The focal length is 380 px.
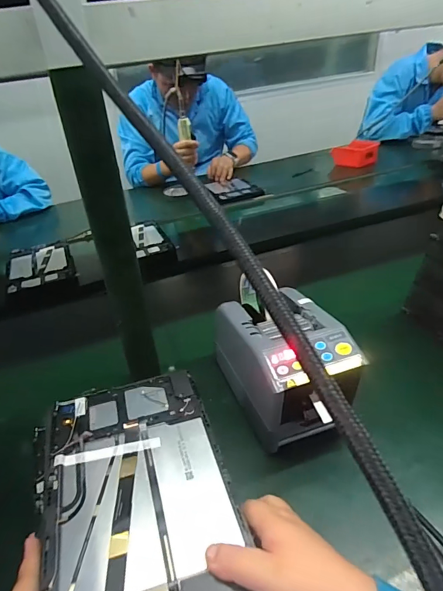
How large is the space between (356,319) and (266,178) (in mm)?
1167

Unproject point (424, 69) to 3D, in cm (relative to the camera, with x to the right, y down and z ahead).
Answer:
(82.1, -91.6, 163.3)

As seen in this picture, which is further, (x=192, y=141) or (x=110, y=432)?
(x=192, y=141)

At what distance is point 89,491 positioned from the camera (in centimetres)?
30.7

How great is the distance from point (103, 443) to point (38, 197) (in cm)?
117.8

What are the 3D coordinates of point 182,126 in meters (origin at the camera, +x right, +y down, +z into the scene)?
(-0.129, -0.541, 1.233)

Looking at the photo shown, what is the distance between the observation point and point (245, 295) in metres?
0.534

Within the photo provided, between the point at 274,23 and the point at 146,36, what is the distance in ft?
0.478

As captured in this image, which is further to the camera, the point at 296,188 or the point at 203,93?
the point at 296,188

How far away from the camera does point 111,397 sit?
0.388m

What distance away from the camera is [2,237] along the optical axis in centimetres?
119.5

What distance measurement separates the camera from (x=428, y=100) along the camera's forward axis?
1693mm

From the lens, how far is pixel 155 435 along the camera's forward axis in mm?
348

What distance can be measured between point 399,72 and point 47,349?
1766 mm

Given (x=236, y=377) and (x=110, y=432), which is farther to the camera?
(x=236, y=377)

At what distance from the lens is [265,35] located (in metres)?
0.430

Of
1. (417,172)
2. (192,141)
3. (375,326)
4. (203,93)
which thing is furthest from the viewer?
(417,172)

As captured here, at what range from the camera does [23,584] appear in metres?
0.254

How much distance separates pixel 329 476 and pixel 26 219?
124.6 centimetres

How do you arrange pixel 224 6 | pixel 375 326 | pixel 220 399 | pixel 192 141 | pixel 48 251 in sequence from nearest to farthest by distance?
1. pixel 224 6
2. pixel 220 399
3. pixel 375 326
4. pixel 48 251
5. pixel 192 141

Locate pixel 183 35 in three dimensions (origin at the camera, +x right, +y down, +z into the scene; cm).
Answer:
(-4.0, -26.6, 39.6)

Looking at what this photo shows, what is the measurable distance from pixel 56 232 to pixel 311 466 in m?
1.281

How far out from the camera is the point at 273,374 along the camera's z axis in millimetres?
381
